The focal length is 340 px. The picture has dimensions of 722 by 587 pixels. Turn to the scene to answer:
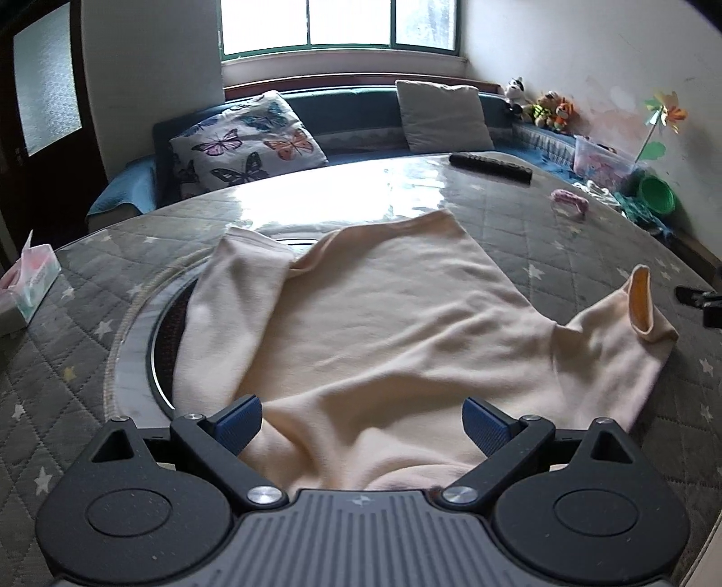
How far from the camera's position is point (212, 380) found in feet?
0.65

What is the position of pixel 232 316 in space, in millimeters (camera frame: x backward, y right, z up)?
(-239, -98, 1)

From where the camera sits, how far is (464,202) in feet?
1.43

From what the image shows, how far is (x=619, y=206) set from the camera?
115.6 cm

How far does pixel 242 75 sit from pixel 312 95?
79.4 cm

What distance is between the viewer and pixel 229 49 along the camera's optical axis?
5.543 feet

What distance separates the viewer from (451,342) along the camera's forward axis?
241 millimetres

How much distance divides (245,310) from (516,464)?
0.718 feet

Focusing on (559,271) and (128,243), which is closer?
(559,271)

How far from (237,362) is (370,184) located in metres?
0.36

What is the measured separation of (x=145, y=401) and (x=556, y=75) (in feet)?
8.56

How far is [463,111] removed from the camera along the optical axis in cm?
168.2

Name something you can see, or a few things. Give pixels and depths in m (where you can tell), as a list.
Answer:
- black remote (492, 166): 0.548 m
- green bowl (657, 193)
- tissue box (27, 284)
- quilted grey table (564, 234): 0.380 m

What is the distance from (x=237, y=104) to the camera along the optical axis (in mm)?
1350

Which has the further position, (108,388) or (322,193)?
(322,193)

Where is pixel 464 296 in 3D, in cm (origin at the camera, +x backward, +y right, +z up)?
(-27.8, 8.6, 1.8)

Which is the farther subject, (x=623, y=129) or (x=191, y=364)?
(x=623, y=129)

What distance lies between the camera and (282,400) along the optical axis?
0.657ft
